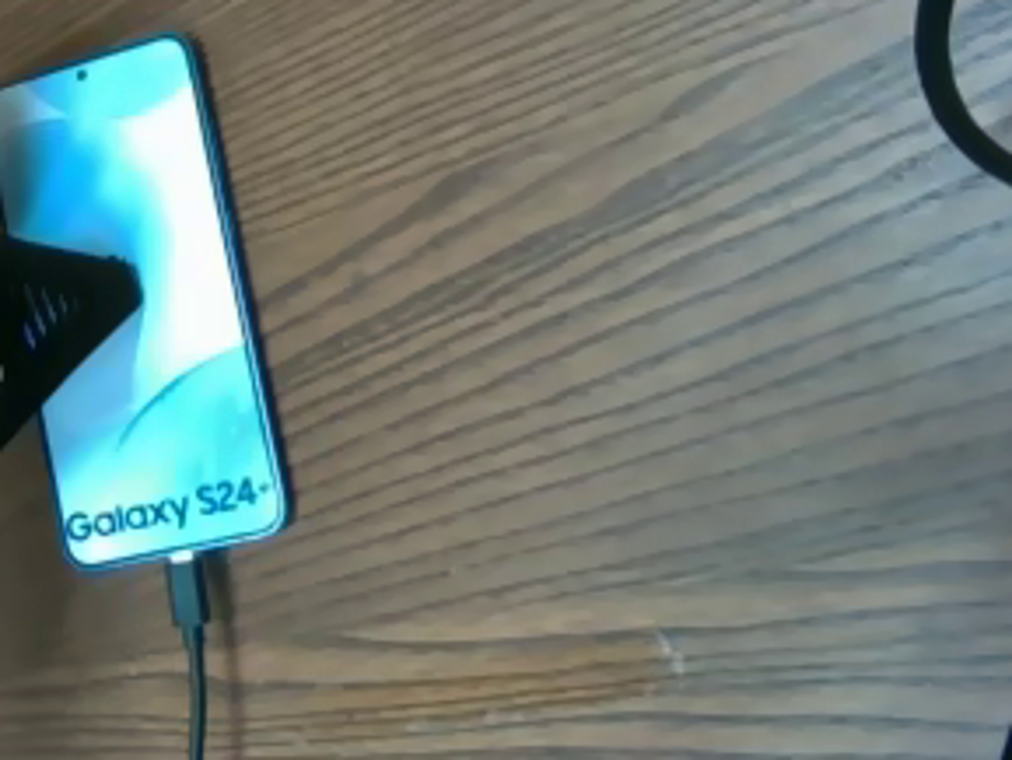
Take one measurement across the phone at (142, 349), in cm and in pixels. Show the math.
Real size ≈ 16.2 cm
Edge pixels: (85, 62), (182, 549)
Apparent size = √((182 - 85)² + (549 - 62)²) = 497 px
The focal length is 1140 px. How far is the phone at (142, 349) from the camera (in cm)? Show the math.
Depth = focal length × real size / apparent size = 1140 × 16.2 / 497 = 37.2 cm
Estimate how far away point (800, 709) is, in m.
0.274
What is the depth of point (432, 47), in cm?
31.7
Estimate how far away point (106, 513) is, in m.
0.377
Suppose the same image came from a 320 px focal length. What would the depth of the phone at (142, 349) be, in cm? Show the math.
Depth = focal length × real size / apparent size = 320 × 16.2 / 497 = 10.4 cm
